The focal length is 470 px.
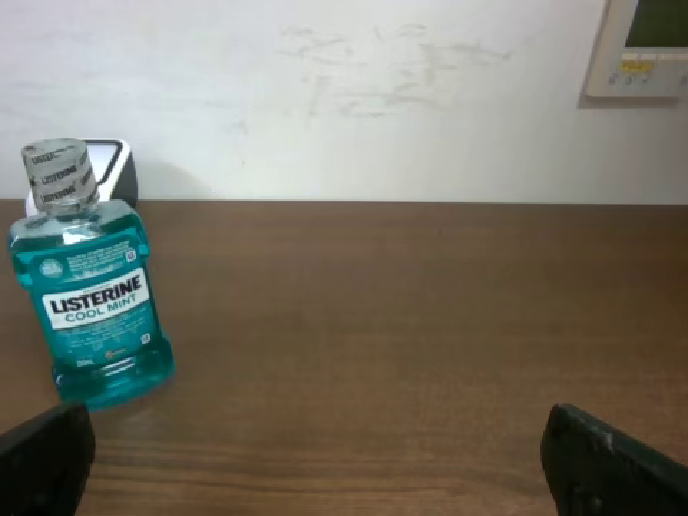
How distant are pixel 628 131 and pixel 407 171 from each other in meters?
0.292

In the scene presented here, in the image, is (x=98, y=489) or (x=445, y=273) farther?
(x=445, y=273)

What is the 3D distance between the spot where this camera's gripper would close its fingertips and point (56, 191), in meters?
0.214

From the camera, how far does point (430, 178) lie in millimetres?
640

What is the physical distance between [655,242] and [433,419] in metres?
0.422

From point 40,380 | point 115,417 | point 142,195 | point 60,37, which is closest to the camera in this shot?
point 115,417

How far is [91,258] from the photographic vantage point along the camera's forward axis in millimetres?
253

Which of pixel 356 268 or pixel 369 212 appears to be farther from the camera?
pixel 369 212

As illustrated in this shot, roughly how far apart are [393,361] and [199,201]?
380 millimetres

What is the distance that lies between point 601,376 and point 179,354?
32.1 cm

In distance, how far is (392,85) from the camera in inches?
22.63

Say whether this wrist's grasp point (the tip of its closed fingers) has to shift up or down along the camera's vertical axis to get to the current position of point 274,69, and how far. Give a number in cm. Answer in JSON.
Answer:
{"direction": "up", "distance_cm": 26.1}

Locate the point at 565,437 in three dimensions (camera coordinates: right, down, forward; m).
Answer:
(0.041, 0.034, 0.090)

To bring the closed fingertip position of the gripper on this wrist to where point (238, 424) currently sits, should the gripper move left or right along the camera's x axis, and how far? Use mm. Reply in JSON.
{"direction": "left", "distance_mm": 63}

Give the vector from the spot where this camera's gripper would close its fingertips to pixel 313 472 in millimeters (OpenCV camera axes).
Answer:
(-12, 92, 178)

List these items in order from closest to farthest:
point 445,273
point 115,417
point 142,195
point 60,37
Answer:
1. point 115,417
2. point 445,273
3. point 60,37
4. point 142,195

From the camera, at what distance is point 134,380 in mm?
303

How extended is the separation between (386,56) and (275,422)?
44.1 cm

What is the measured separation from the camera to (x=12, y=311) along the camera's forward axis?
0.391 metres

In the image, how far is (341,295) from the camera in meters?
0.438

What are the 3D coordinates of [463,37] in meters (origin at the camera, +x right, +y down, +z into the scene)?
(0.140, -0.260, 0.555)

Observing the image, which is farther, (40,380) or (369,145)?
(369,145)

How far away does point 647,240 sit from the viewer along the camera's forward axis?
22.60 inches

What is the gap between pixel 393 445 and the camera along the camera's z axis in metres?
0.294

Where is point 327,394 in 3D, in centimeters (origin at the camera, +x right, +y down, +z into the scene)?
(-1.2, 9.6, 32.7)

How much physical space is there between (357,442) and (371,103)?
1.393ft

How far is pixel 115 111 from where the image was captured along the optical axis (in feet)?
1.848
